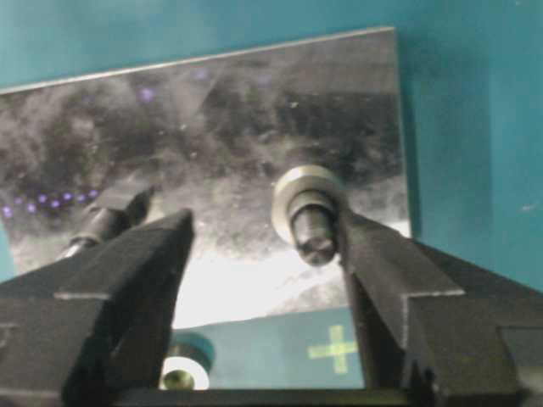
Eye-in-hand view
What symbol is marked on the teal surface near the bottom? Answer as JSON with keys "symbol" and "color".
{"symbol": "plus sign", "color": "yellow"}
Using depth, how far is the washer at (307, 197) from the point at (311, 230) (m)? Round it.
0.02
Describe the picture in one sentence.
Dark gripper fingers reach over a shiny, smudged metal plate on a teal surface, with a small dark metallic part inside a pale ring and its reflection on the plate.
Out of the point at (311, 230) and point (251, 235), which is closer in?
point at (311, 230)
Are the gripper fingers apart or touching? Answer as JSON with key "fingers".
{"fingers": "apart"}
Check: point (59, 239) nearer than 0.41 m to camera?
yes
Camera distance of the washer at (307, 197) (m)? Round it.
0.17
